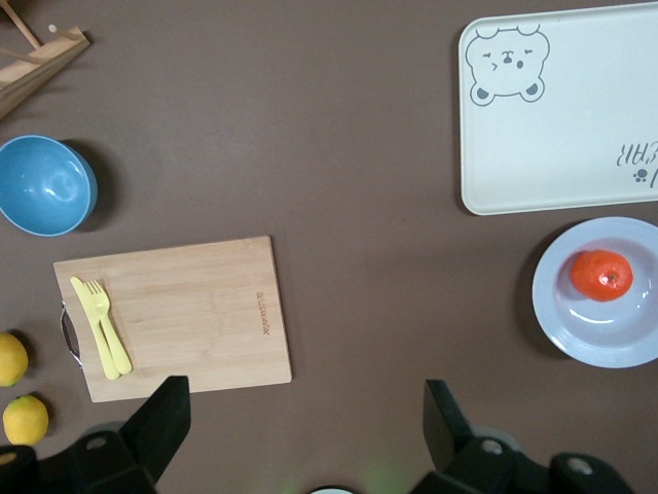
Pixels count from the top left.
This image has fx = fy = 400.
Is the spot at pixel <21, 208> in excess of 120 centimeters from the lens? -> Nope
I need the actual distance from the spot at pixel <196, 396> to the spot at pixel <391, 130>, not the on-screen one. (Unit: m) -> 0.522 meters
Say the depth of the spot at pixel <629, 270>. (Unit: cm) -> 56.9 centimeters
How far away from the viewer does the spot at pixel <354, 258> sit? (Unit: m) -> 0.608 meters
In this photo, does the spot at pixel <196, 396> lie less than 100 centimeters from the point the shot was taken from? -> Yep
